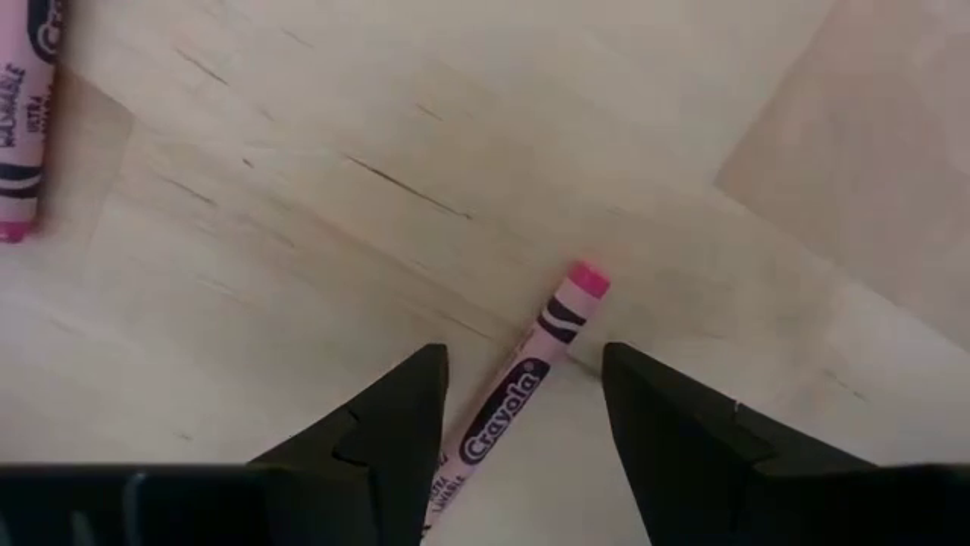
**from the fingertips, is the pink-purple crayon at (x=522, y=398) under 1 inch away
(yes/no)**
Yes.

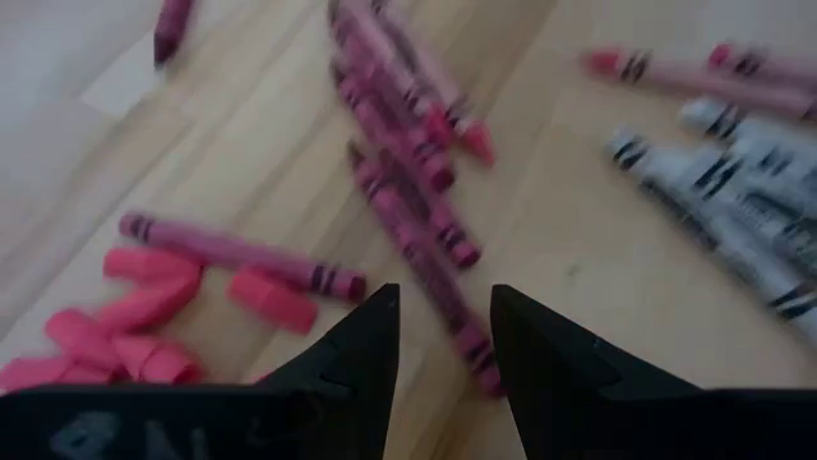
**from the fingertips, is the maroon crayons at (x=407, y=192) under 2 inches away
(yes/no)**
Yes.

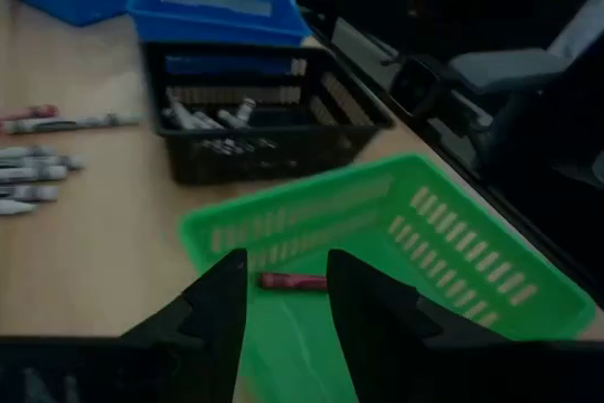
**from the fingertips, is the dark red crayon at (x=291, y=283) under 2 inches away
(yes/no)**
No.

